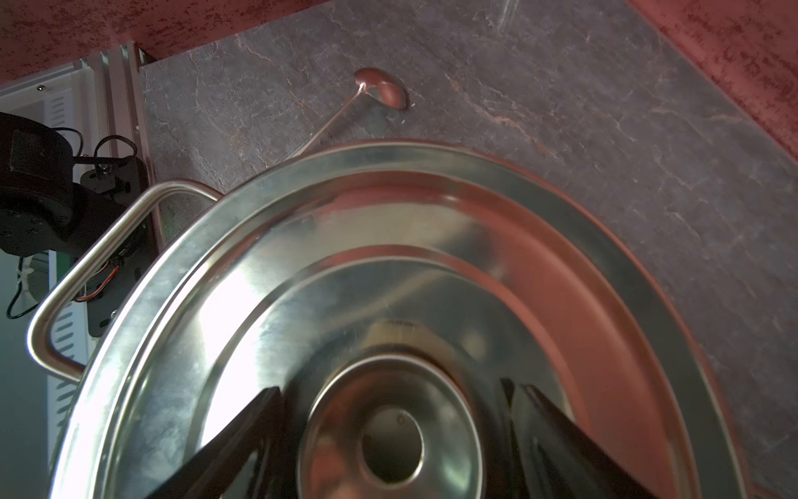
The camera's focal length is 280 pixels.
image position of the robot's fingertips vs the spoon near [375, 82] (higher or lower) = lower
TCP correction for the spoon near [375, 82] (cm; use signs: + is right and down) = (-3, -10)
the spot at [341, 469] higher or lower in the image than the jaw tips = lower
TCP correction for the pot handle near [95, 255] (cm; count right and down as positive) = (-13, -3)
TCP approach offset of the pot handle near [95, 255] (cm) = 4
